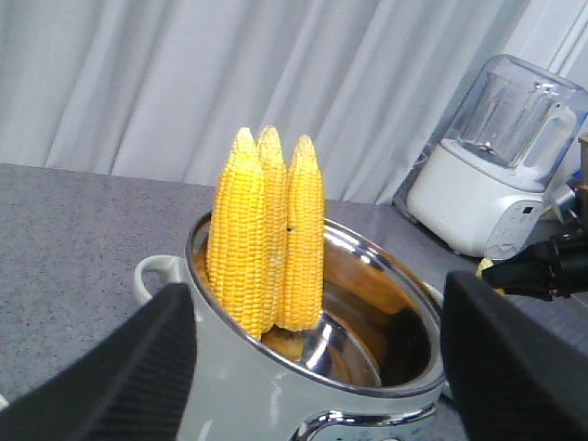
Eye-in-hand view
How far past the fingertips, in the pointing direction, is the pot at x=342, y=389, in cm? The pot at x=342, y=389: 16.8cm.
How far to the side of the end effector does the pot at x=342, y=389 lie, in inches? 0.7in to the right to line up with the pot at x=342, y=389.
